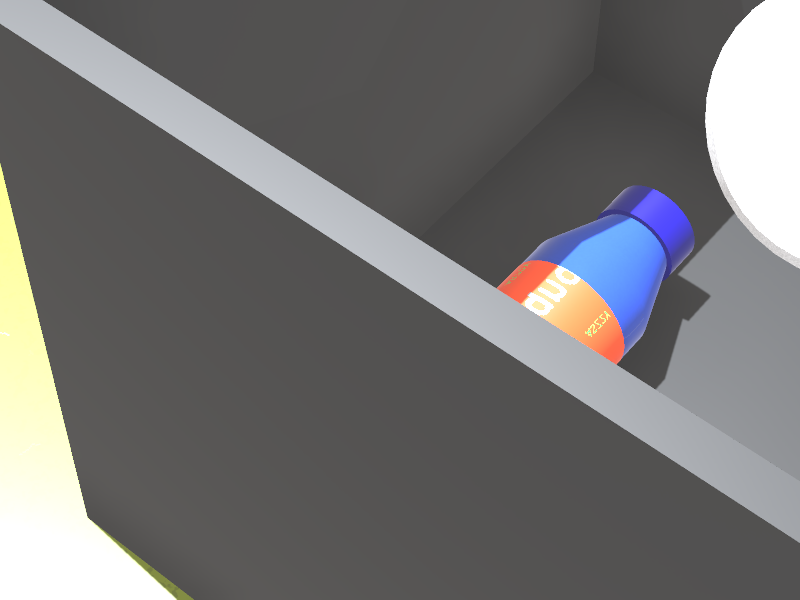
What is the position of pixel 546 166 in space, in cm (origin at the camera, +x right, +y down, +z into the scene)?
(5.1, -4.7, 68.2)

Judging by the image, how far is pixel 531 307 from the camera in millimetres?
590

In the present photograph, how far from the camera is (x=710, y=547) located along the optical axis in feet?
1.193

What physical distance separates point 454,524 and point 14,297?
266 mm

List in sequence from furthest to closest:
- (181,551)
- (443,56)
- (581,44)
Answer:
(581,44) > (443,56) > (181,551)

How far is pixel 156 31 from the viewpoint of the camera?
18.58 inches

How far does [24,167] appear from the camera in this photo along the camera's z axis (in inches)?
18.11

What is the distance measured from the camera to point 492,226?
66.5cm

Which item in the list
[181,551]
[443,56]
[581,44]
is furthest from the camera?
[581,44]

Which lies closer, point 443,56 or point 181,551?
point 181,551

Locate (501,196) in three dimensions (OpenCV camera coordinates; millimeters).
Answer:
(35, -36, 674)

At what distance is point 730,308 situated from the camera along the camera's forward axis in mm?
645

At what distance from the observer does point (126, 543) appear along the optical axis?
59.1 cm

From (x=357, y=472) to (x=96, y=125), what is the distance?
0.099 meters

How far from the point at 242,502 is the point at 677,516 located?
0.170 m

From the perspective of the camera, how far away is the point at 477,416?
1.282 feet

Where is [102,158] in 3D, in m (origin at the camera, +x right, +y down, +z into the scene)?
(-0.065, -0.031, 0.429)

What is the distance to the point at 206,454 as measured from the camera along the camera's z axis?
0.501 meters

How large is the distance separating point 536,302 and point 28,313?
0.570ft

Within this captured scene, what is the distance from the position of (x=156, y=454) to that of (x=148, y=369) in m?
0.043

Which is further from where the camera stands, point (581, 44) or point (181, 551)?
point (581, 44)
